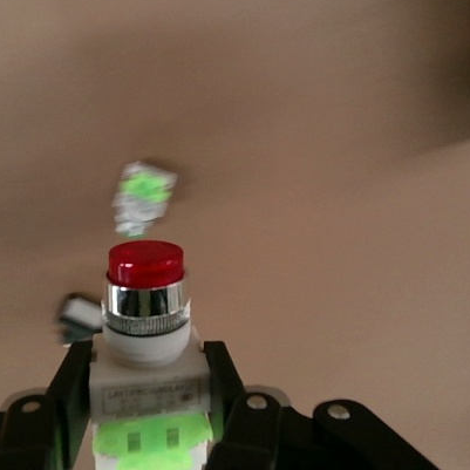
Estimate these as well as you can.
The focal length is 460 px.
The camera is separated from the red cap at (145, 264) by 0.14 m.
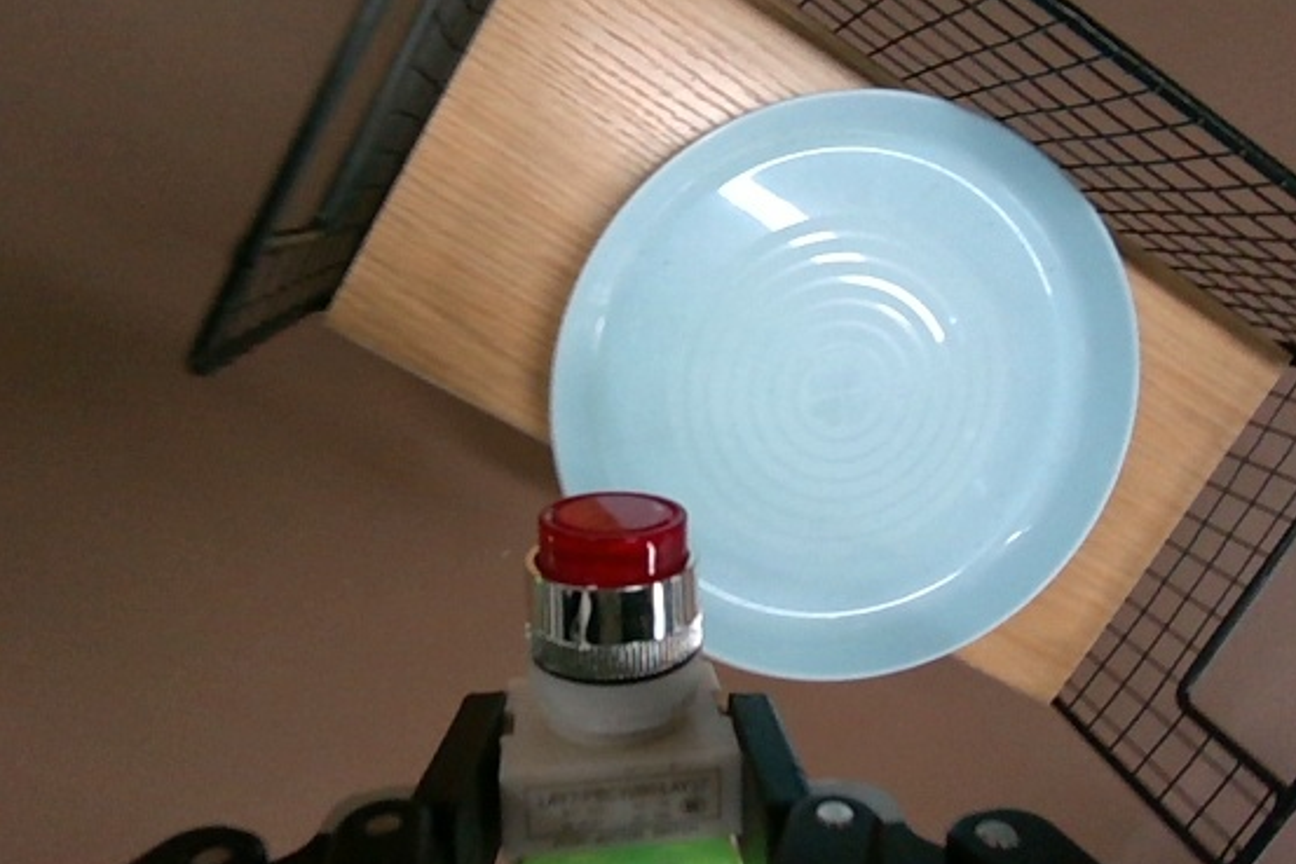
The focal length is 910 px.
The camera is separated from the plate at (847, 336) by 0.29 m.
